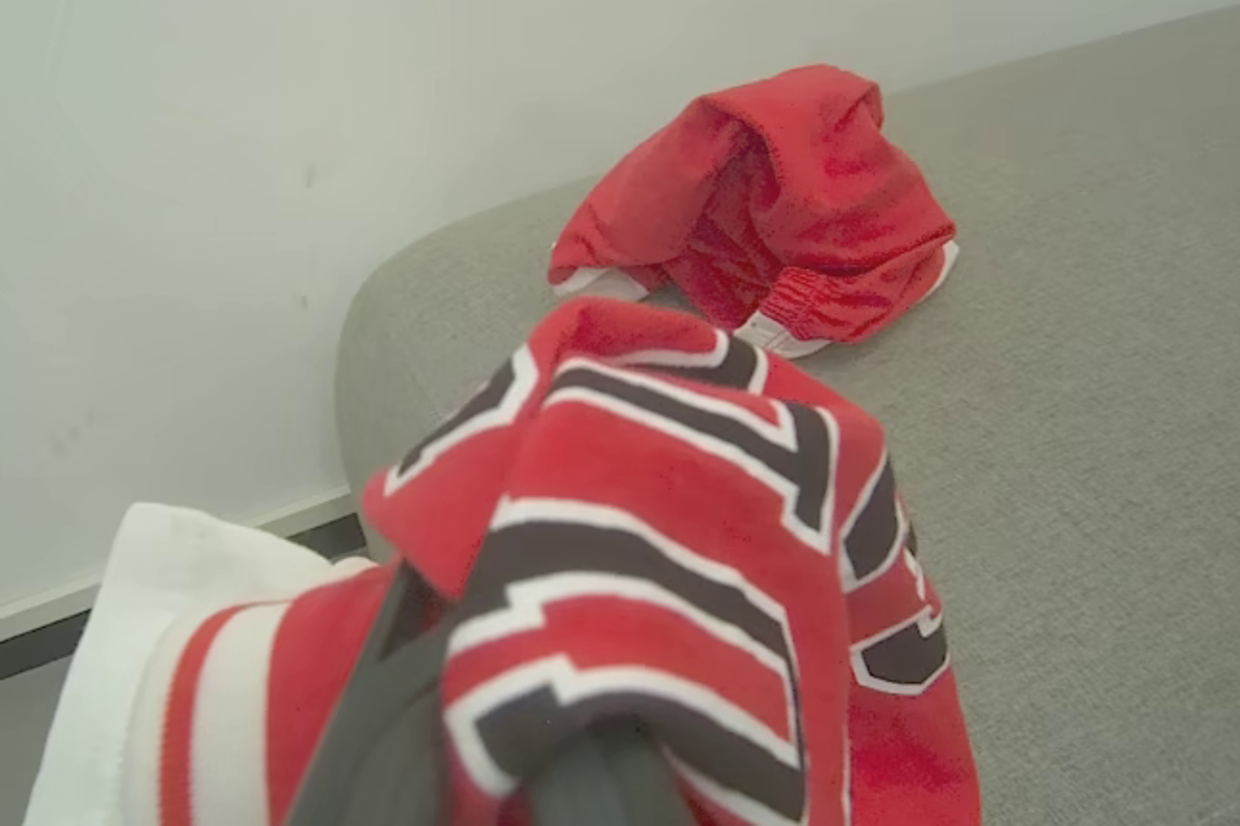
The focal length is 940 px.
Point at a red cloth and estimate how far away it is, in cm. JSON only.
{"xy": [764, 204], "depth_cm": 38.3}
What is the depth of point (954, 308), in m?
0.41
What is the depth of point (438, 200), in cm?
74.8
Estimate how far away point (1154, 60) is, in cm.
57.1
